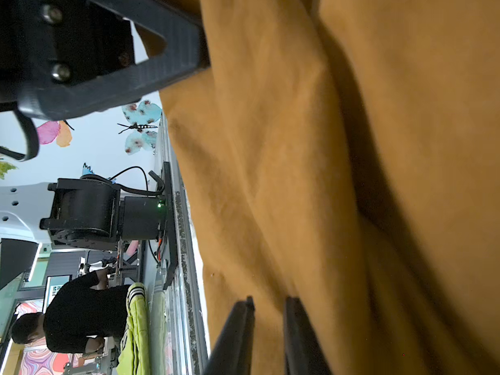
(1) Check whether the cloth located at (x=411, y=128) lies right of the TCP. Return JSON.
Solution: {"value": true}
